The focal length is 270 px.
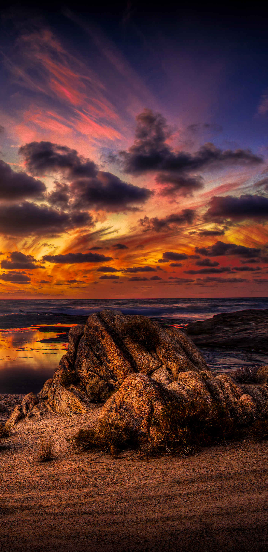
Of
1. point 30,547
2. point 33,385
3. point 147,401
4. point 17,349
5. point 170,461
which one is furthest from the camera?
point 17,349

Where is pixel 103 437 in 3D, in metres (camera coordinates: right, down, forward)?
(-0.66, 3.53, 5.98)

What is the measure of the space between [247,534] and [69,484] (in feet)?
9.80

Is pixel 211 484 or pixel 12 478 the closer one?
pixel 211 484

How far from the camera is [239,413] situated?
6.51 meters

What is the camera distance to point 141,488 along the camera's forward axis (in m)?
4.43

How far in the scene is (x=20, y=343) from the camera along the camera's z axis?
1189 inches

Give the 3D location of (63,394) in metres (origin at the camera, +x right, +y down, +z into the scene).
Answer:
(-2.88, 4.82, 11.14)

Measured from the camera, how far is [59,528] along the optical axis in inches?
141

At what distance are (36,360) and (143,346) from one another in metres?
14.3

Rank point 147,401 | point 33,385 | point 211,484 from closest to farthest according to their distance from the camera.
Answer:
point 211,484 < point 147,401 < point 33,385

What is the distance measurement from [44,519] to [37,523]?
103 millimetres

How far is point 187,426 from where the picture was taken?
5680mm

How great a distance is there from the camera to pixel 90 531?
11.4 ft

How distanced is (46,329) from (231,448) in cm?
3874

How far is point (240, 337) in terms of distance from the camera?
27234 millimetres

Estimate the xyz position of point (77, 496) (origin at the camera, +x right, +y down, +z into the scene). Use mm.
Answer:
(-907, 3506, 4359)

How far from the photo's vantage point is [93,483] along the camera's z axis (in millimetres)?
4691

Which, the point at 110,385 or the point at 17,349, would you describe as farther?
the point at 17,349

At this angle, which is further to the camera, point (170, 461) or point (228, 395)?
point (228, 395)

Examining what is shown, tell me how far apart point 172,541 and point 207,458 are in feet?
7.13

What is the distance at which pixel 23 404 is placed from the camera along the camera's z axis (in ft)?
38.4

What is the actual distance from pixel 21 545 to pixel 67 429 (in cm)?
502
